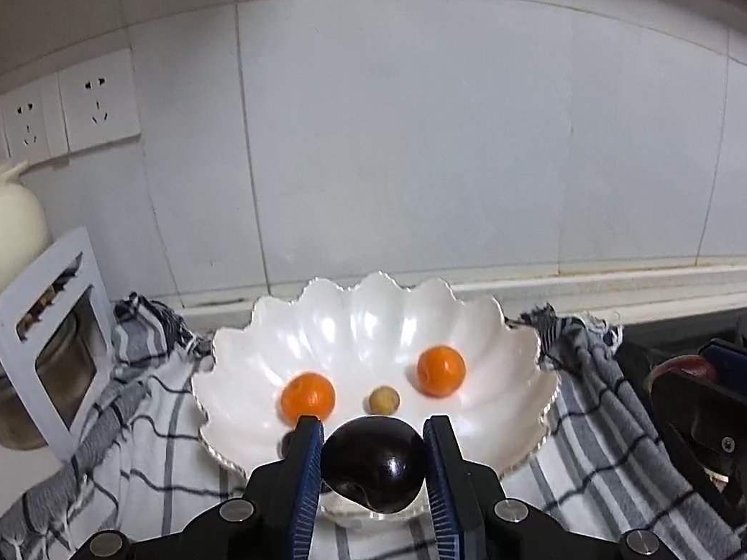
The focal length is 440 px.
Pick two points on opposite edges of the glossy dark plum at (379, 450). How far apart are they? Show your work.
Actual span ~ 2.6 cm
Endpoints: (354, 501), (396, 418)
Span in the image = sqrt((396 - 354)**2 + (501 - 418)**2) = 93 px
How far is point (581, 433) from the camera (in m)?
0.33
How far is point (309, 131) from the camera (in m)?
0.39
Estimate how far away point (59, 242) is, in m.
0.33
